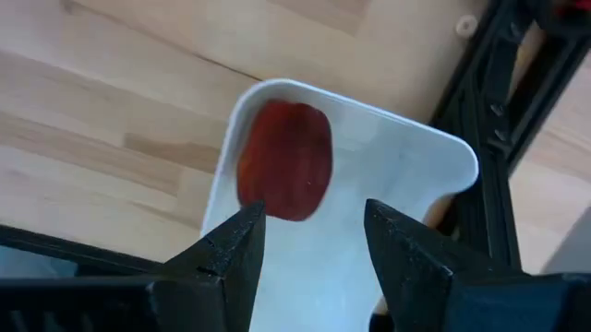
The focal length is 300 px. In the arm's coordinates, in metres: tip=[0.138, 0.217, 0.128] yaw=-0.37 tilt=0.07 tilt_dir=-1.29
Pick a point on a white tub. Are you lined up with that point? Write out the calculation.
White tub: at (389, 166)
Spot straight below the gripper: (307, 140)
Offset right in the picture ≈ 0.070 m
Offset up in the picture ≈ -0.039 m
Picture right, in the arm's axes = (cos(yaw), sin(yaw)) = (cos(-0.37), sin(-0.37)) = (0.932, -0.362)
Picture up, in the arm's axes = (-sin(yaw), cos(yaw)) = (0.362, 0.932)
Move = offset right × picture right + offset up × picture up = 0.070 × (0.932, -0.362) + (-0.039) × (0.362, 0.932) = (0.051, -0.062) m
Target = tip + move = (0.138, 0.217) + (0.051, -0.062) = (0.189, 0.155) m
Distance to move = √(0.051² + (-0.062)²) = 0.080 m
Lined up (within 0.02 m)? 0.080 ≥ 0.02, so no
